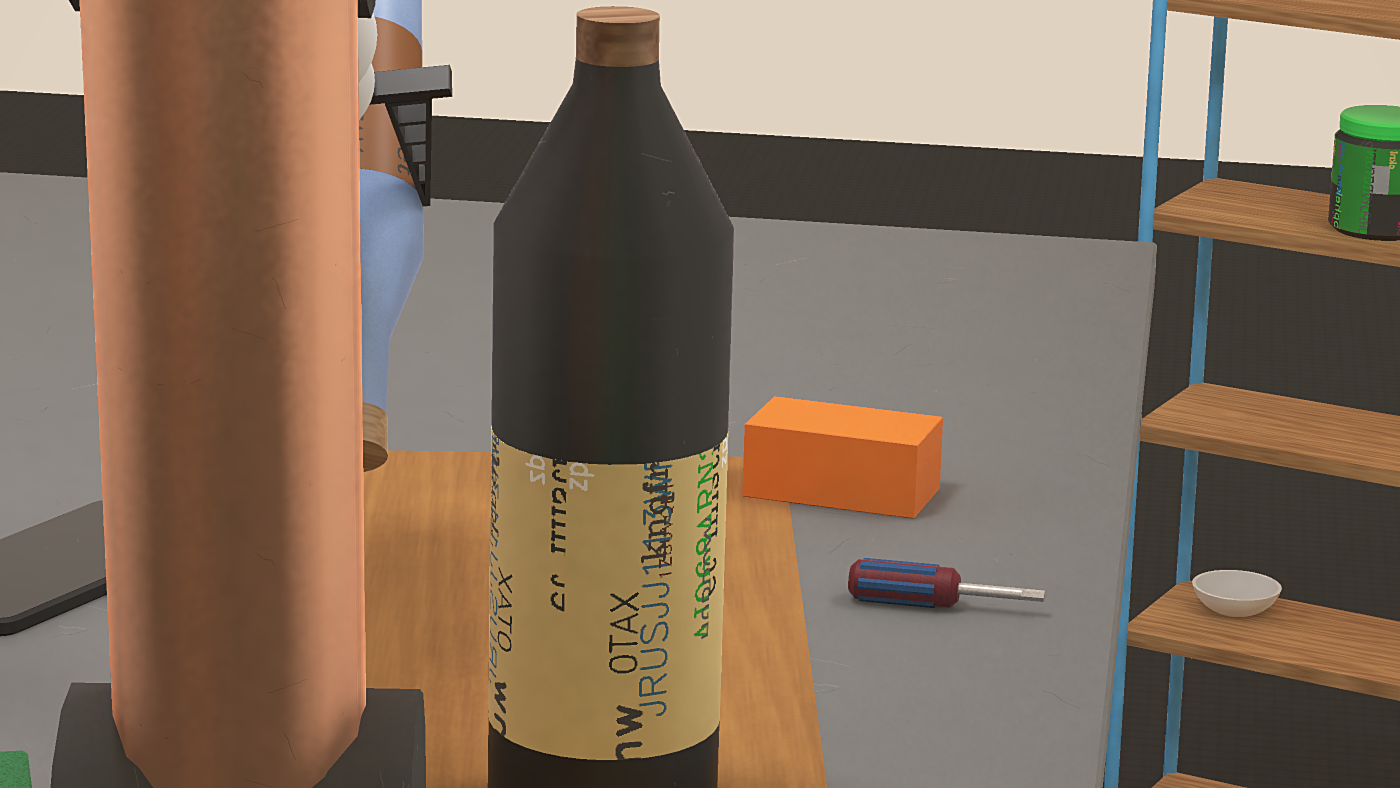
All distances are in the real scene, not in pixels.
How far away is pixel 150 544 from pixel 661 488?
0.329 m

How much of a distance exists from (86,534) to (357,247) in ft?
2.230

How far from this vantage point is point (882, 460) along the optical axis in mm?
1804

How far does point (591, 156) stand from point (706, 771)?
0.243m

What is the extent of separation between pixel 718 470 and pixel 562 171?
12.8 cm

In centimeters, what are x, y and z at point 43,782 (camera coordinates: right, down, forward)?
(-25.4, 15.1, 148.4)

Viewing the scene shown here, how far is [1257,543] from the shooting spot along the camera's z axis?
4.284 m

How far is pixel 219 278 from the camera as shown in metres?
1.050

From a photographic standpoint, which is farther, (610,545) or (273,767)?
(610,545)

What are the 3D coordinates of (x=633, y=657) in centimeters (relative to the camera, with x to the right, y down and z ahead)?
(-2.4, 9.7, 140.5)

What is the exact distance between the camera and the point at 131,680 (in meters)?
1.121

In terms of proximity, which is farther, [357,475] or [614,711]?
[614,711]

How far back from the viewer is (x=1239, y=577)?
11.515ft

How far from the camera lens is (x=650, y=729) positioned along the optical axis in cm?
141.6

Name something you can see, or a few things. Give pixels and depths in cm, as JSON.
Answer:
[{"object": "block", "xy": [842, 457], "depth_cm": 181.0}]

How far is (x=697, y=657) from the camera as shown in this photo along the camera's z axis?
1421 millimetres

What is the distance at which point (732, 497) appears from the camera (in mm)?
1831

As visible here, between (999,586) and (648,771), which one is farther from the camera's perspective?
(999,586)
